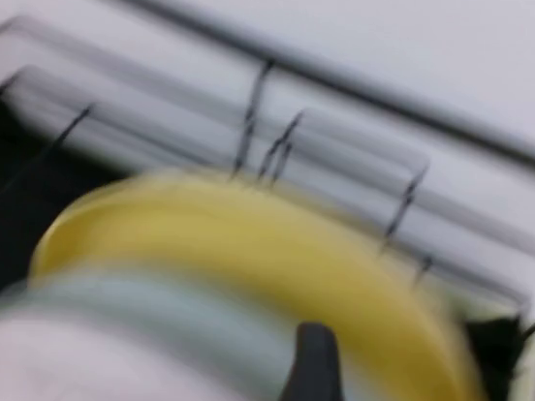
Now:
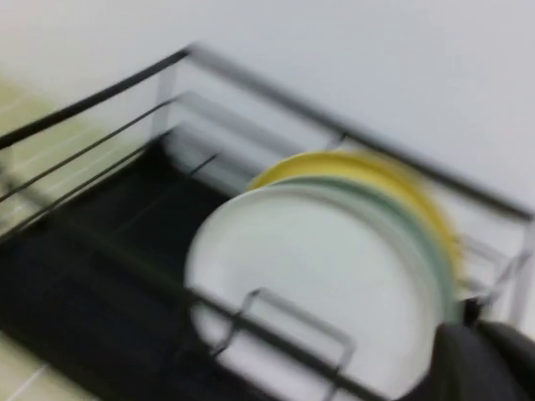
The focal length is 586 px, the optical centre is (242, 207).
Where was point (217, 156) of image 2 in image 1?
[90, 113]
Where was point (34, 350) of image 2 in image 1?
out of view
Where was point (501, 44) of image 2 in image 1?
out of view
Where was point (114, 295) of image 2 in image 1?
out of view
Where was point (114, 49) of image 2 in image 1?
out of view
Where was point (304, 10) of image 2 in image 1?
out of view
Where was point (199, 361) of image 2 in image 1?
out of view
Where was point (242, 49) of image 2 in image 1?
out of view
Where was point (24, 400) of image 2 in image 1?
out of view
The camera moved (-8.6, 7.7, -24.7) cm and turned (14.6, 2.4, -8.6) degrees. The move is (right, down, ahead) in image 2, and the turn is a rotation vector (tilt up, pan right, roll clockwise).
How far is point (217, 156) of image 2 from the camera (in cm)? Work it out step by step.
Match in image 1: (90, 113)
Lens distortion: small
With the camera's turn undone = (90, 113) rotated by (-14.6, -2.4, 8.6) degrees = (70, 239)
Parallax in x = 70 - 217 = -147 px
Pixels from centre = 70 - 242 = -172 px
Depth = (focal length × move right - pixels from centre × move ahead) / parallax = (586 × (-8.6) - (-172) × (-24.7)) / (-147) = (-5039.6 - 4248.4) / (-147) = -9288 / (-147) = 63.2 cm
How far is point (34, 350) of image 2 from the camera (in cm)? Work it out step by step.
Match in image 1: out of view, so can't triangulate
Estimated depth ≈ 44.6 cm
